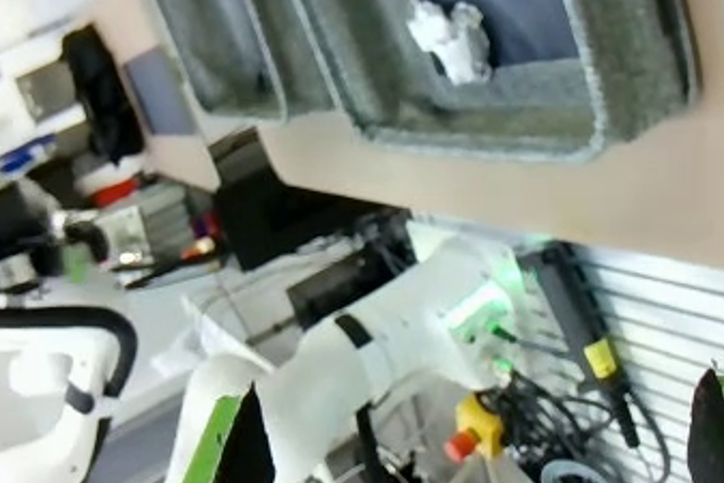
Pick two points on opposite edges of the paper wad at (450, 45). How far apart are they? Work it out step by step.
Physical size ≈ 5.0 cm
Opposite edges: (450, 11), (450, 80)
Size in the image = 80 - 11 = 69 px
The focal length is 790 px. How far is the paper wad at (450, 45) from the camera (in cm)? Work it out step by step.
Distance = focal length * physical size / size in the image = 790 * 5.0 / 69 = 57.2 cm
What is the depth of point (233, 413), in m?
0.124
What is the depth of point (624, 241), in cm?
50.3
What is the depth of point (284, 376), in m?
0.853
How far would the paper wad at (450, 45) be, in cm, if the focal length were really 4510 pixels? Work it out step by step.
Distance = focal length * physical size / size in the image = 4510 * 5.0 / 69 = 326.8 cm
